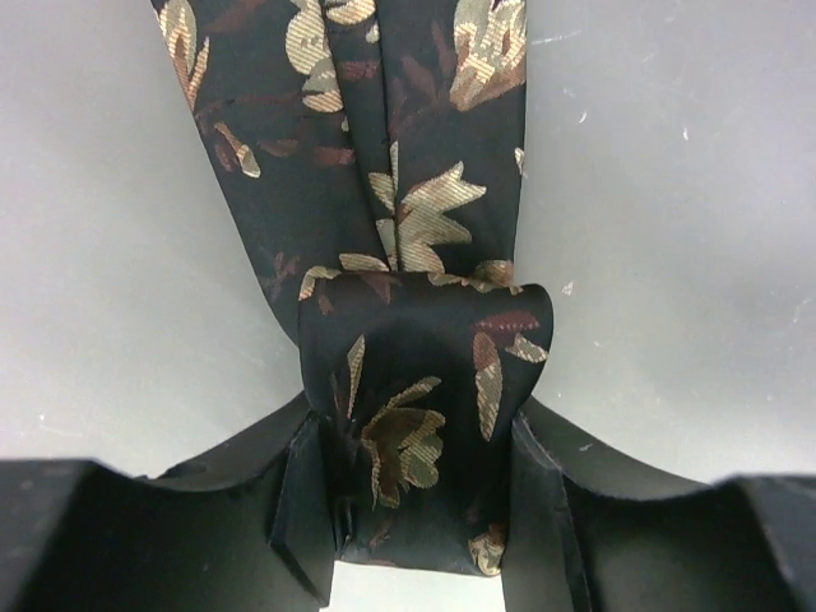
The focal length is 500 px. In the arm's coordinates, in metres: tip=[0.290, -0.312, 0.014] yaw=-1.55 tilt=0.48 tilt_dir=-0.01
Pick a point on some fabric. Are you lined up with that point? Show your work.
Fabric: at (361, 121)
Going straight down, the gripper lands at: (417, 370)
Error right in the image ≈ -0.013 m
Error up in the image ≈ 0.070 m
Image right, in the arm's axes = (cos(yaw), sin(yaw)) = (cos(-1.55), sin(-1.55)) = (0.021, -1.000)
Image up, in the arm's axes = (-sin(yaw), cos(yaw)) = (1.000, 0.021)
Move = error right * image right + error up * image up = -0.013 * (0.021, -1.000) + 0.070 * (1.000, 0.021) = (0.070, 0.014) m
New position = tip + move = (0.290, -0.312) + (0.070, 0.014) = (0.360, -0.298) m
Length of the move = sqrt(0.070^2 + 0.014^2) = 0.071 m
Lined up (within 0.02 m)? 0.071 >= 0.02, so no
